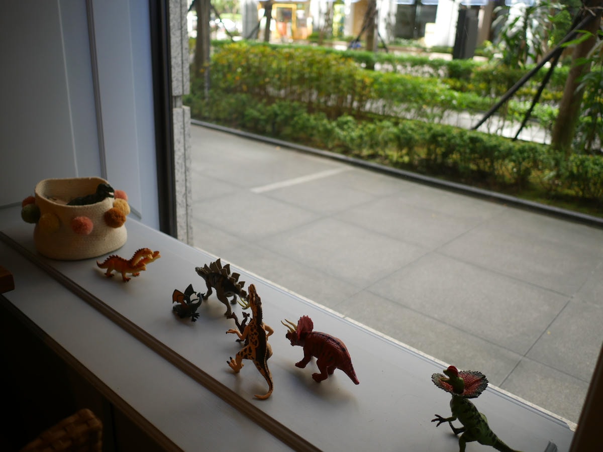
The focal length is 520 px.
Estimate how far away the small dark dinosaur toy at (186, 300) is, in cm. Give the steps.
Endpoints: (191, 284), (191, 321)
Real span ≈ 7.2 cm
Apparent span = 321 − 284 = 37 px
Depth = focal length × real span / apparent span = 520 × 7.2 / 37 = 101.2 cm
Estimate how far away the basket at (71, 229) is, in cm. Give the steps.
Endpoints: (34, 229), (127, 229)
Real span ≈ 22.8 cm
Apparent span = 127 − 34 = 93 px
Depth = focal length × real span / apparent span = 520 × 22.8 / 93 = 127.5 cm
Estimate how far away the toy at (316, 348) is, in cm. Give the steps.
Endpoints: (281, 320), (358, 384)
Real span ≈ 16.3 cm
Apparent span = √((358 − 281)² + (384 − 320)²) = 100 px
Depth = focal length × real span / apparent span = 520 × 16.3 / 100 = 84.8 cm
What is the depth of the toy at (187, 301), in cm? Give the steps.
Endpoints: (191, 284), (191, 321)
Real span ≈ 7.2 cm
Apparent span = 321 − 284 = 37 px
Depth = focal length × real span / apparent span = 520 × 7.2 / 37 = 101.2 cm
